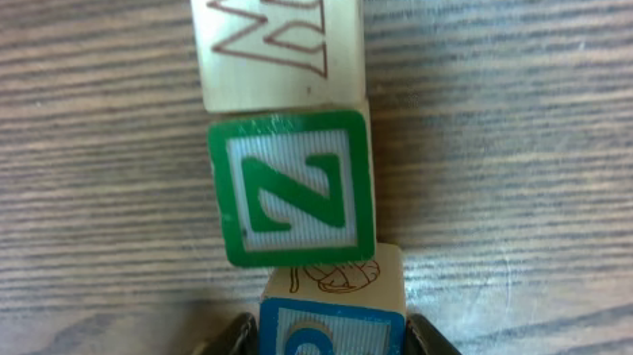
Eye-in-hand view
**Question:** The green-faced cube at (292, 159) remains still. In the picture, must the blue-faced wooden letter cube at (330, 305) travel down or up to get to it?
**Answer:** up

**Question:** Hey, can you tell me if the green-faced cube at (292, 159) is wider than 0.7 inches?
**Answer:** yes

